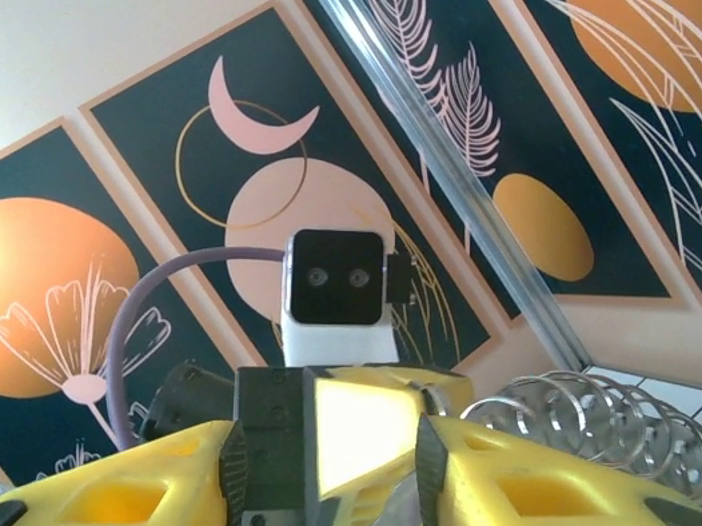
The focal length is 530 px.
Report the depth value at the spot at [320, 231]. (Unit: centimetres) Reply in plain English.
Around 22.6 cm.
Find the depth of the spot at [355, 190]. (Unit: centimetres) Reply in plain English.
Somewhere near 79.8 cm.
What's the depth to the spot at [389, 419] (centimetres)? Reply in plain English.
I'd say 14.1 cm.
